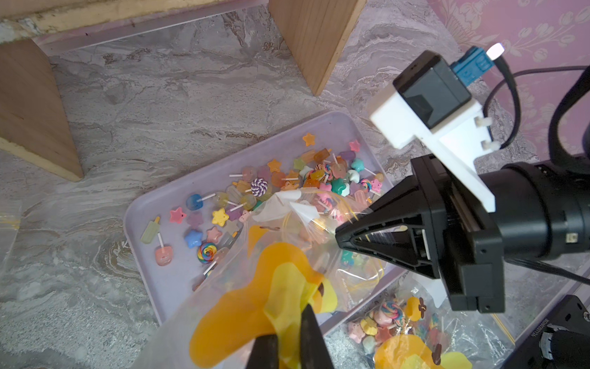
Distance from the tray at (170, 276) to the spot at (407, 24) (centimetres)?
The spot at (407, 24) and the tray at (170, 276) sit about 65.5 cm from each other.
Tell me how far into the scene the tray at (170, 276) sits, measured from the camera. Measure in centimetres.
The distance between the lens and the tray at (170, 276) is 30.4 cm.
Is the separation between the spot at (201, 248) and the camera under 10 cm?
no
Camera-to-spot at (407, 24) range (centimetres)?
The distance from the camera to the spot at (407, 24) comes out to 53.4 cm.
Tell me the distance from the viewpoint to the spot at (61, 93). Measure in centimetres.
The distance from the camera to the spot at (61, 93) comes out to 33.7 cm.
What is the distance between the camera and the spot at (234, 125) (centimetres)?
In camera coordinates, the spot at (234, 125) has a depth of 38.2 cm.
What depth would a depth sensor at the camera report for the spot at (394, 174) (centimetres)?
The distance between the lens and the spot at (394, 174) is 42.4 cm.
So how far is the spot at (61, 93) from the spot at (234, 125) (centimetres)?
The segment joining the spot at (61, 93) and the spot at (234, 125) has a length of 25.2 cm.
